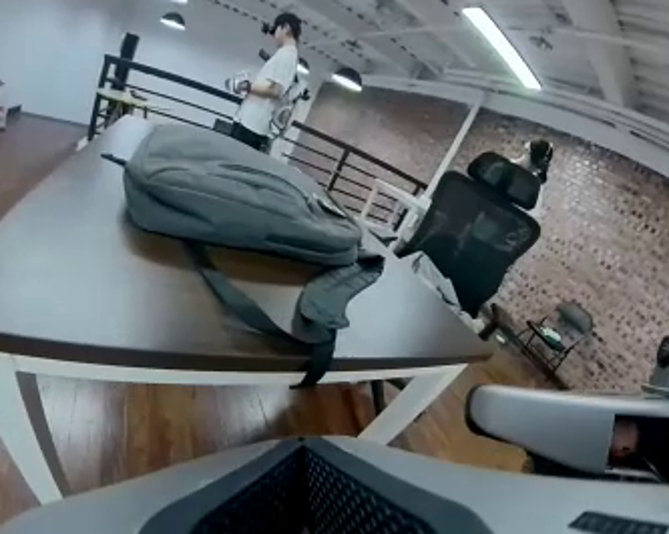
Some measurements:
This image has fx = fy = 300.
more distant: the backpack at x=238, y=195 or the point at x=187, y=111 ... the point at x=187, y=111
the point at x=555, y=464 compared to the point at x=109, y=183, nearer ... the point at x=555, y=464
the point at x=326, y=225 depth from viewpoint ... 512 mm
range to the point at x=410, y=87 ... 4799 mm
